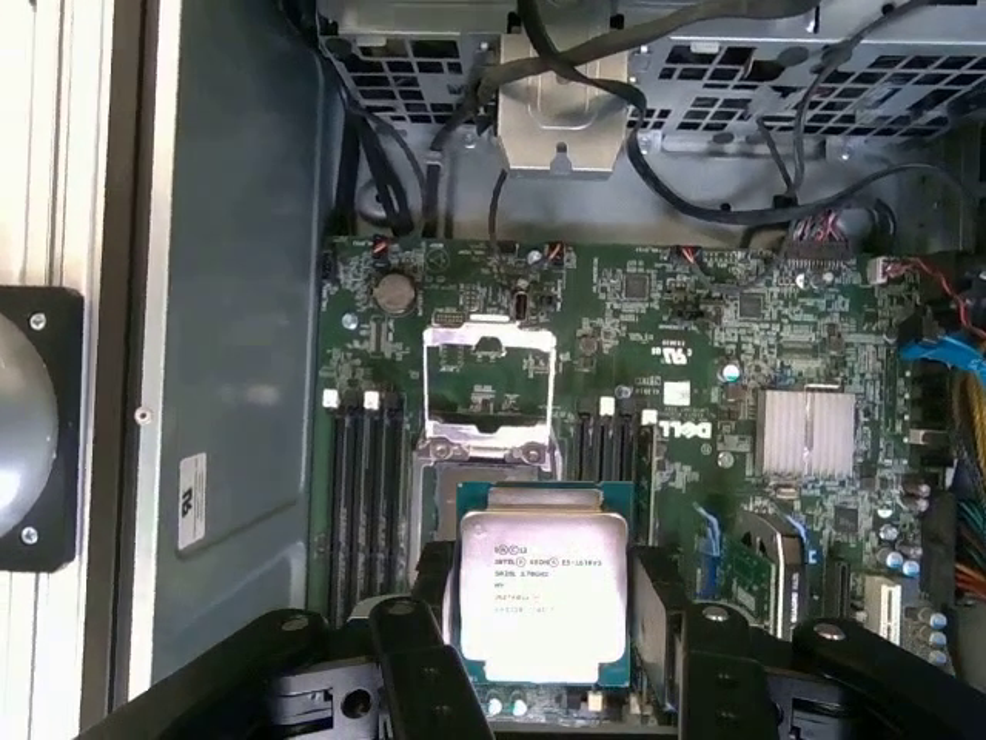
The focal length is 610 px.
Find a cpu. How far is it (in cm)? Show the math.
Location: (543, 577)
Edge pixels: (538, 682), (541, 485)
Apparent span = √((541 − 538)² + (682 − 485)²) = 197 px
True span ≈ 4.9 cm
Distance from the camera = focal length × true span / apparent span = 610 × 4.9 / 197 = 15.2 cm
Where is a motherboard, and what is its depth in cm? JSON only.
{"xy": [726, 332], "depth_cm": 30.7}
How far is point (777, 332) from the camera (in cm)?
30.7
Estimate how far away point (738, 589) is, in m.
0.267
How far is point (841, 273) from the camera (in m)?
0.306
